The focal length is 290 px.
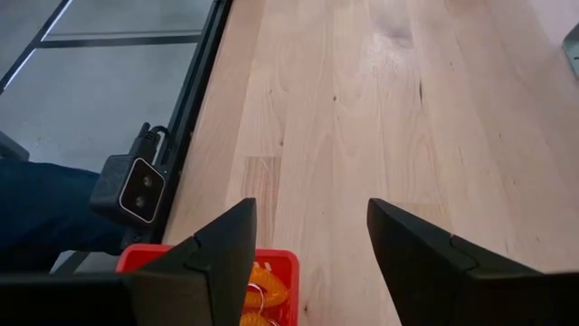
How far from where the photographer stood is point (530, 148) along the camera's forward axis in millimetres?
254

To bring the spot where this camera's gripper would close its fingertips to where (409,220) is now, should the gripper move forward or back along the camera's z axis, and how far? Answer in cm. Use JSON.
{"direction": "back", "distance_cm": 2.4}

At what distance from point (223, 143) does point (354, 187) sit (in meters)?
0.13

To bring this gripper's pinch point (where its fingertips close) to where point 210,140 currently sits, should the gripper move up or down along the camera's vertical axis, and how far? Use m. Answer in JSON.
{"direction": "up", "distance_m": 0.039}

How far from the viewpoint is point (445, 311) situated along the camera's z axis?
6.4 cm

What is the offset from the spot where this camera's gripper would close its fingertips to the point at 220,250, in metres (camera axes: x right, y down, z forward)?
(-0.026, 0.001, -0.043)

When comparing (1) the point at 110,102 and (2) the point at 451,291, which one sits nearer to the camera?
(2) the point at 451,291

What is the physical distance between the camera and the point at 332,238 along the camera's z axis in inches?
9.09

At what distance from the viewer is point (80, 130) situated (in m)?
1.44

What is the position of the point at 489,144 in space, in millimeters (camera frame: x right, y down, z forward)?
(180, -15, 260)

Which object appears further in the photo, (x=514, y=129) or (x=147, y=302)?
(x=514, y=129)

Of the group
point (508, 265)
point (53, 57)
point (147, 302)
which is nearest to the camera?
point (147, 302)

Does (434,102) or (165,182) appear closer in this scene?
(165,182)

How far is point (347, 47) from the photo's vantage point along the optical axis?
13.46 inches

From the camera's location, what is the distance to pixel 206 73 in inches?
13.71

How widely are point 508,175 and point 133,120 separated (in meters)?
1.53

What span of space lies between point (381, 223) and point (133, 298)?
7.7cm

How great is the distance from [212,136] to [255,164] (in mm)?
60

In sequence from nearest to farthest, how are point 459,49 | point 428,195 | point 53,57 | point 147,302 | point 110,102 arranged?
point 147,302 → point 428,195 → point 459,49 → point 110,102 → point 53,57

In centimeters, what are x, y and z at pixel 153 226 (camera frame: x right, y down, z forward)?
(-11.2, 5.5, 24.4)

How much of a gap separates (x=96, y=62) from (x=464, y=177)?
2017mm

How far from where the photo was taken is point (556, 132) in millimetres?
260

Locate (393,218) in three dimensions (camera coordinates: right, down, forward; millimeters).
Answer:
(31, 17, 87)

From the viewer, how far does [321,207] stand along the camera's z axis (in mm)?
245

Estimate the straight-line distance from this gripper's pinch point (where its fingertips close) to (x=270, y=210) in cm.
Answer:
14.3

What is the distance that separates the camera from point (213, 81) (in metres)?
0.34

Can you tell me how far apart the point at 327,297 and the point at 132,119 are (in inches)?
58.72
